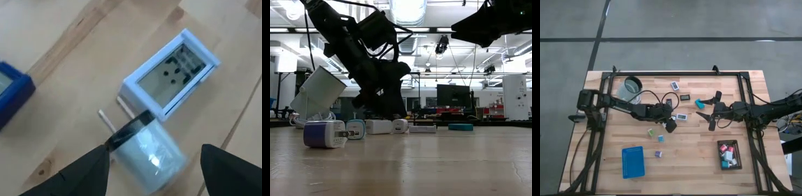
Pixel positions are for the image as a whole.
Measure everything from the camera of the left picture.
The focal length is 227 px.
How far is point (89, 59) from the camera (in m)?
0.150
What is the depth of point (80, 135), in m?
0.135
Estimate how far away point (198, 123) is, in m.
0.153
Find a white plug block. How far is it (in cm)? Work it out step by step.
Pixel: (148, 153)
Edge pixels: (125, 125), (170, 180)
Size in pixels = sqrt((170 - 125)**2 + (180 - 125)**2) = 71 px
Real size ~ 3.4 cm
Depth = focal length * real size / size in pixels = 227 * 3.4 / 71 = 10.9 cm
